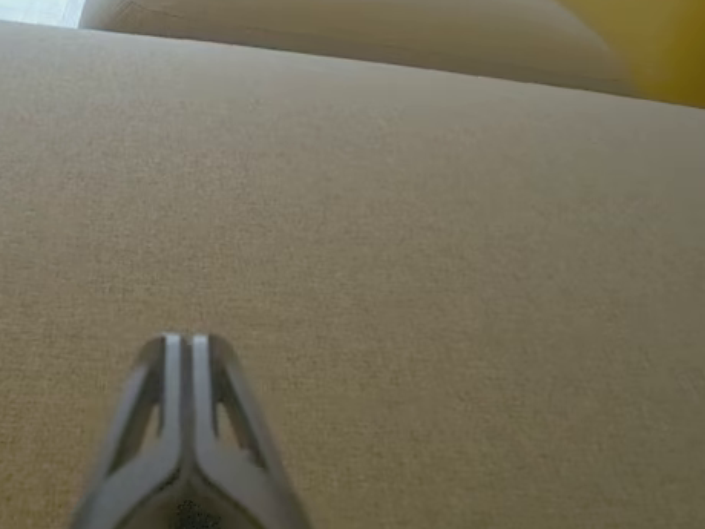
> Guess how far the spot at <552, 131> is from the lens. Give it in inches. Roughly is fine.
19in.
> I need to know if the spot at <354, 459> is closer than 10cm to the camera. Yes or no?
No.
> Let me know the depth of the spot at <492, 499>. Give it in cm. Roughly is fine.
25cm.
